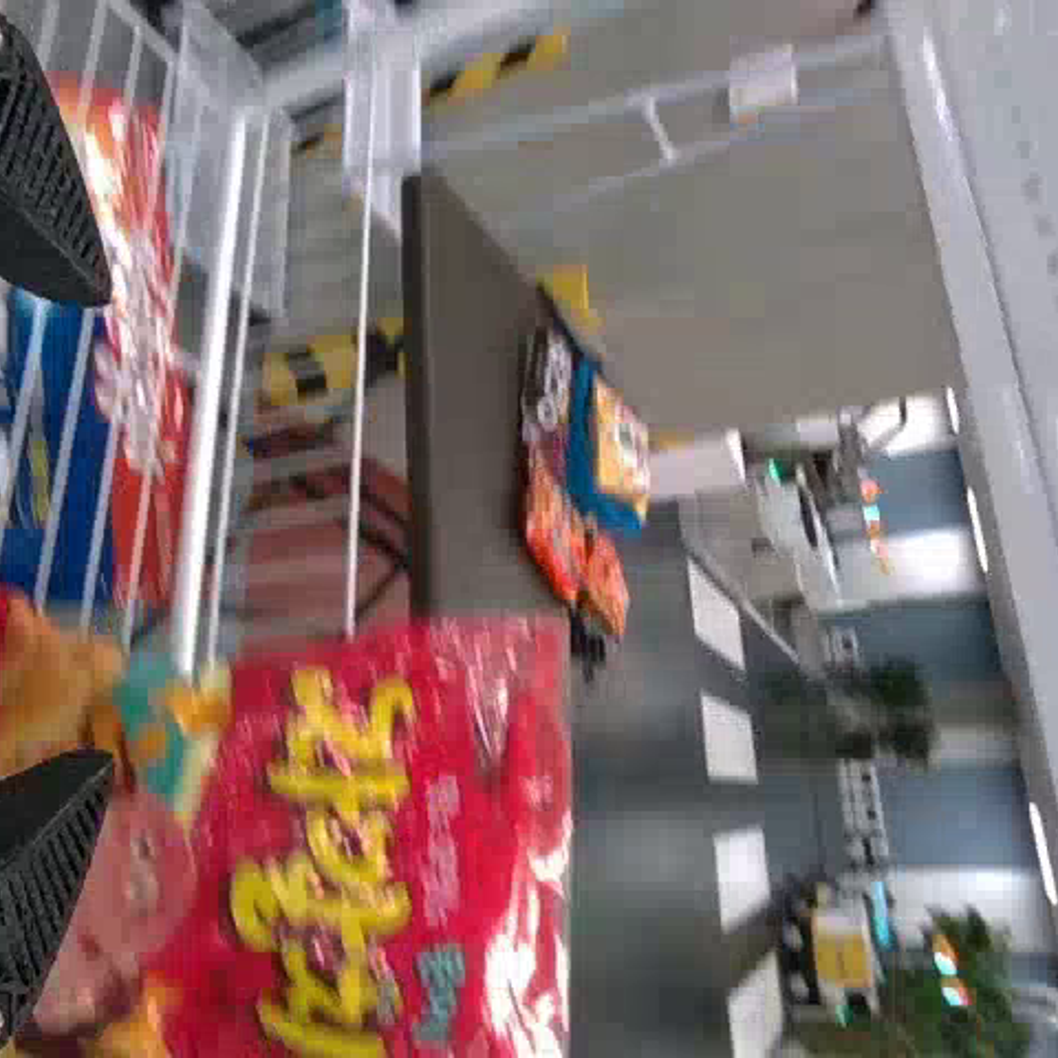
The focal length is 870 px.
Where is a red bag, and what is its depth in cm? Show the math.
Pixel: (406, 847)
Opposite edges: (192, 837), (569, 837)
Apparent size = 569 − 192 = 377 px
True size ≈ 12.8 cm
Depth = focal length × true size ÷ apparent size = 870 × 12.8 ÷ 377 = 29.5 cm
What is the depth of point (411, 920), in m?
0.268
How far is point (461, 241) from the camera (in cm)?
128.2
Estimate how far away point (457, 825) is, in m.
0.283
